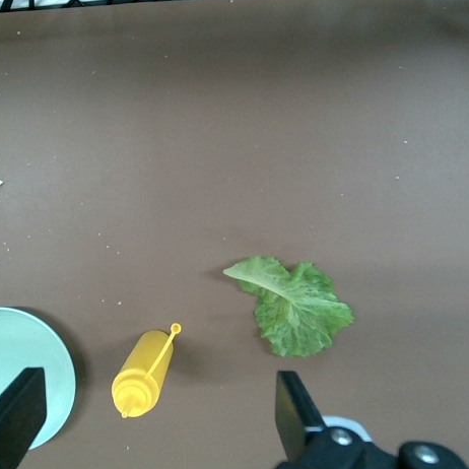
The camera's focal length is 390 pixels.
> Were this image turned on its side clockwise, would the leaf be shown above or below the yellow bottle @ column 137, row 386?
below
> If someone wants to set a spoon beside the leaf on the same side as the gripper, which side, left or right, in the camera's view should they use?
left
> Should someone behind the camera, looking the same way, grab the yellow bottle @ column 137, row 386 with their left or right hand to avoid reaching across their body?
left
